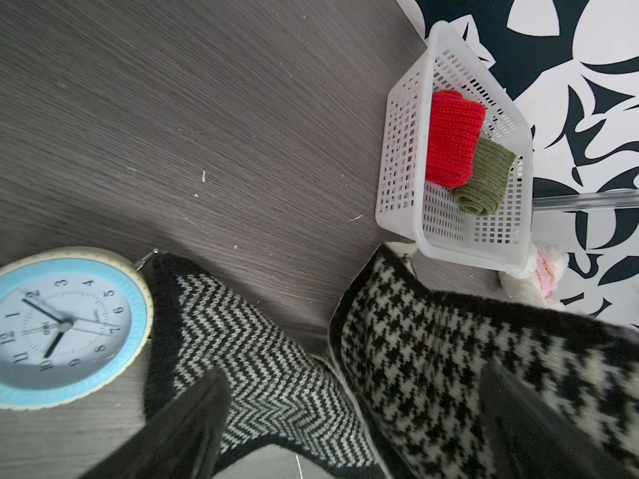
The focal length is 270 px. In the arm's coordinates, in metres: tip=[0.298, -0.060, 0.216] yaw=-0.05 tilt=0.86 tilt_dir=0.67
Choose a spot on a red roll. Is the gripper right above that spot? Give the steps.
Red roll: pixel (453, 137)
Going straight down, the gripper lands at: (214, 308)
Gap right in the image ≈ 0.297 m
Gap up in the image ≈ 0.194 m
Image right, in the arm's axes = (cos(yaw), sin(yaw)) = (cos(-0.05), sin(-0.05)) = (0.999, -0.050)
Image up, in the arm's axes = (-sin(yaw), cos(yaw)) = (0.050, 0.999)
Move = gap right · image right + gap up · image up = 0.297 · (0.999, -0.050) + 0.194 · (0.050, 0.999) = (0.306, 0.179) m
Goal = tip + move = (0.298, -0.060) + (0.306, 0.179) = (0.604, 0.119) m
Distance to move = √(0.306² + 0.179²) = 0.355 m
Lined up (within 0.02 m)? 0.355 ≥ 0.02, so no
